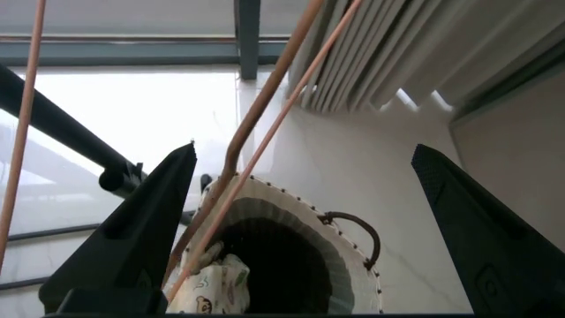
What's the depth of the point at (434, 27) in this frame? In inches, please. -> Somewhere near 31.5 in.
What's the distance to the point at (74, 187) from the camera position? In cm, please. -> The camera is 94.3 cm from the point at (74, 187).
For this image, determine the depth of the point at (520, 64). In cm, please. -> 100.7 cm.
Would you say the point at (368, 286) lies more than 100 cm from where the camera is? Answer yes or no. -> no
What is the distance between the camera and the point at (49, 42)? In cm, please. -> Depth: 99.5 cm.
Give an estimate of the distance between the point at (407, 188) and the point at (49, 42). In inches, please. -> About 56.2 in.
